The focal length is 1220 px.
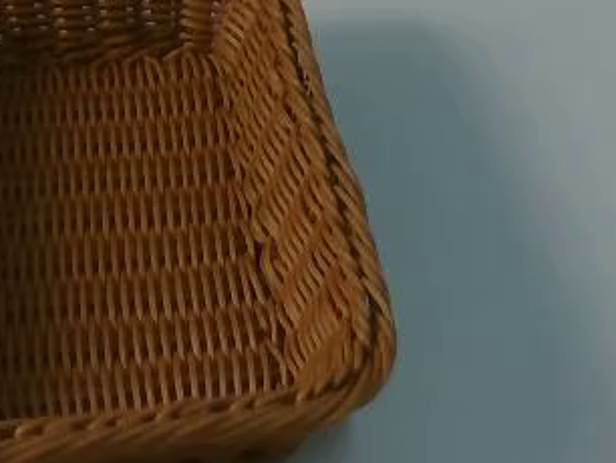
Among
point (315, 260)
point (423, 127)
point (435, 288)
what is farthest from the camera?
point (423, 127)

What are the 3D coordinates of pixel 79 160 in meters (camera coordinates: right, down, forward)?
(-0.105, -0.033, 0.558)

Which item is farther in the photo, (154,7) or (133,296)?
(154,7)

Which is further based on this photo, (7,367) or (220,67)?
(220,67)

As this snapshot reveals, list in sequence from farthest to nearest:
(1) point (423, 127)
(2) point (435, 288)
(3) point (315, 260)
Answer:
(1) point (423, 127)
(2) point (435, 288)
(3) point (315, 260)

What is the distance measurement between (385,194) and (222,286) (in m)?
0.10

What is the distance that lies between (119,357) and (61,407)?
0.03 m

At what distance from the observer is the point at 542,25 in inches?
25.69

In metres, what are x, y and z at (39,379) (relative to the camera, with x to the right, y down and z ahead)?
(-0.104, 0.058, 0.469)

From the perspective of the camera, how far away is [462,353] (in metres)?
0.50

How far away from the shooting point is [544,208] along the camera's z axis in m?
0.56

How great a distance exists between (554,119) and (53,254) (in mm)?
246

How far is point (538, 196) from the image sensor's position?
0.56m

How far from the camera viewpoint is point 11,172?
1.807 feet

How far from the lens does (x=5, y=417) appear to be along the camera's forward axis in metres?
0.45

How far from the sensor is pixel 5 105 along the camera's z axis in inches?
22.95

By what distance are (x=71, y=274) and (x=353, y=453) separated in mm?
142

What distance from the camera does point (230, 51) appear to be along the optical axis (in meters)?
0.60

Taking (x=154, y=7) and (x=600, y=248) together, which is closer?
(x=600, y=248)

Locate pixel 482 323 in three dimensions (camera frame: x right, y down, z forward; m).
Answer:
(0.070, 0.038, 0.508)

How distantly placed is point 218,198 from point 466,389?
140 millimetres

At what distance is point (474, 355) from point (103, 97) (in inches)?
8.72

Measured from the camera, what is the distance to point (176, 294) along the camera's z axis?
19.81 inches
